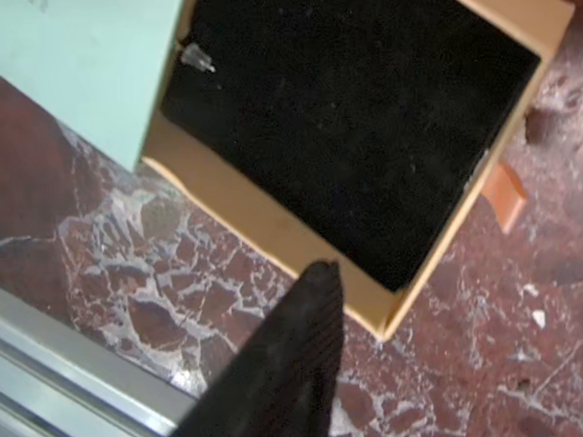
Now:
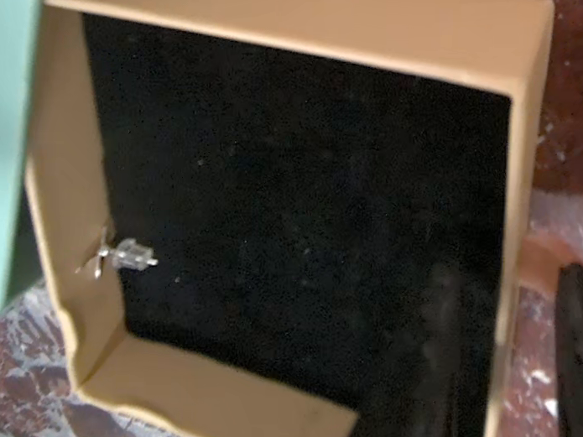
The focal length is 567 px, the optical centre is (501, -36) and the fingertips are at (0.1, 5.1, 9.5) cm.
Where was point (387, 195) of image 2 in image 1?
[410, 89]
